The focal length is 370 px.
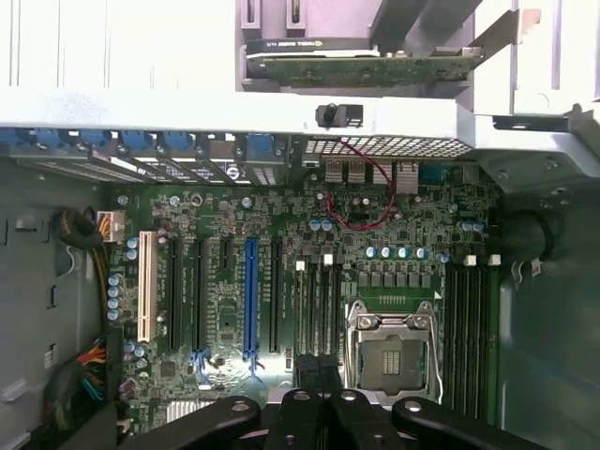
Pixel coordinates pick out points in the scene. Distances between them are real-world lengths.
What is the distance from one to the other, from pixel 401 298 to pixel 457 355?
0.066 metres

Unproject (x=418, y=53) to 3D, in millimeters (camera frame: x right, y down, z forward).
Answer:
(80, -117, 244)

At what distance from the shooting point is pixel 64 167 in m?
0.219

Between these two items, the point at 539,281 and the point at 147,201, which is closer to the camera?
the point at 539,281

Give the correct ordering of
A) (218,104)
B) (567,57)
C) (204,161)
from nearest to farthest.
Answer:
(218,104), (204,161), (567,57)

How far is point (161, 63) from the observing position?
1.005 ft

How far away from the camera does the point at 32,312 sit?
222 mm

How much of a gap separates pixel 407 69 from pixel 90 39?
25.8 cm

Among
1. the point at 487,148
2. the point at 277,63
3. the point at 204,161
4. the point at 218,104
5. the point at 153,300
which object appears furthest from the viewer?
the point at 153,300

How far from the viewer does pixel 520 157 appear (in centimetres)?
21.2

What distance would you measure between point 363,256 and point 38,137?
0.758 ft

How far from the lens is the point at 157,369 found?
300mm

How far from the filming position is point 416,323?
301mm

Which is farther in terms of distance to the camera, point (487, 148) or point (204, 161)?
point (204, 161)

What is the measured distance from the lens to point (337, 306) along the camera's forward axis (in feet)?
0.997

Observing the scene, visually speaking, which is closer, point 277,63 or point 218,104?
point 218,104

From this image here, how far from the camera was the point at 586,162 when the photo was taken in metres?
0.175

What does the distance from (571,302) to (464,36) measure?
9.17 inches

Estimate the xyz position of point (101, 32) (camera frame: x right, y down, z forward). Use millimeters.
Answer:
(-165, -164, 304)

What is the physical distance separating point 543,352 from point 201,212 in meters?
0.277

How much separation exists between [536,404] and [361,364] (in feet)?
0.420

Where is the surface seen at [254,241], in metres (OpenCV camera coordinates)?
(-0.035, 0.009, 0.293)

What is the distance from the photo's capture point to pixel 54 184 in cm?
23.9
